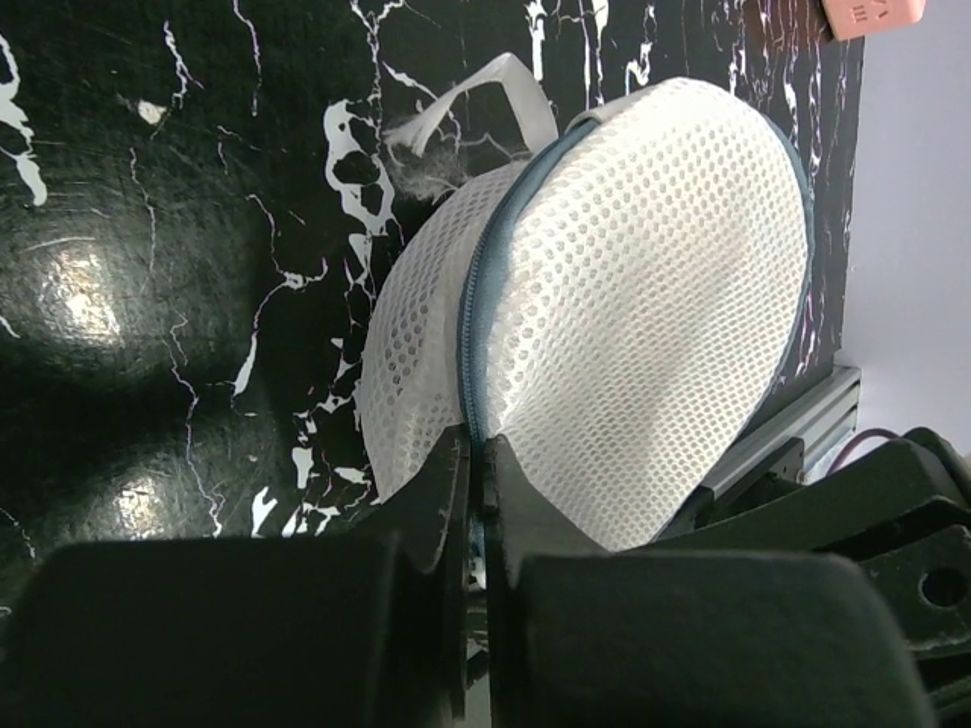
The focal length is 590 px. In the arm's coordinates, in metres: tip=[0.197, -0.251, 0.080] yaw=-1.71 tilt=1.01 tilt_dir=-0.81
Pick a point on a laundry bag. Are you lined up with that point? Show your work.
Laundry bag: pixel (595, 307)
Where the gripper would land if lowered straight down: (329, 403)
Gap right in the picture: about 0.030 m
Gap up in the picture: about 0.035 m
Picture right, in the arm's axes = (cos(yaw), sin(yaw)) = (cos(-1.71), sin(-1.71)) = (-0.139, -0.990)
Picture up, in the arm's axes = (-sin(yaw), cos(yaw)) = (0.990, -0.139)
Move = gap right * picture right + gap up * picture up = 0.030 * (-0.139, -0.990) + 0.035 * (0.990, -0.139) = (0.030, -0.035) m
New position = tip + move = (0.197, -0.251) + (0.030, -0.035) = (0.227, -0.286) m
Distance to move = sqrt(0.030^2 + (-0.035)^2) = 0.046 m
Lined up (within 0.02 m)? 0.046 >= 0.02, so no
